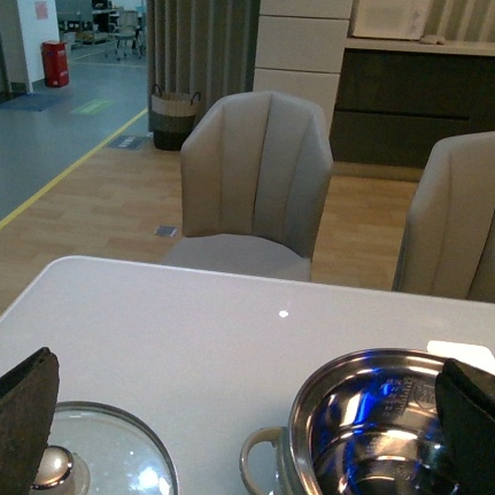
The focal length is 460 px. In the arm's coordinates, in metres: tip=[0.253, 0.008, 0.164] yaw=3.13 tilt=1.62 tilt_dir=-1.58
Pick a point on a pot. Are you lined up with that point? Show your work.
Pot: at (376, 448)
Spot straight below the gripper: below the image
Gap right in the image ≈ 0.162 m
Gap up in the image ≈ 0.226 m
Image right, in the arm's axes = (cos(yaw), sin(yaw)) = (cos(3.13), sin(3.13)) = (-1.000, 0.012)
Image up, in the arm's axes = (-sin(yaw), cos(yaw)) = (-0.012, -1.000)
Move = gap right * image right + gap up * image up = 0.162 * (-1.000, 0.012) + 0.226 * (-0.012, -1.000) = (-0.165, -0.224) m
Target = tip + move = (0.253, 0.008) + (-0.165, -0.224) = (0.088, -0.216) m
Length of the move = sqrt((-0.165)^2 + (-0.224)^2) = 0.278 m
Lined up (within 0.02 m)? 0.278 >= 0.02, so no
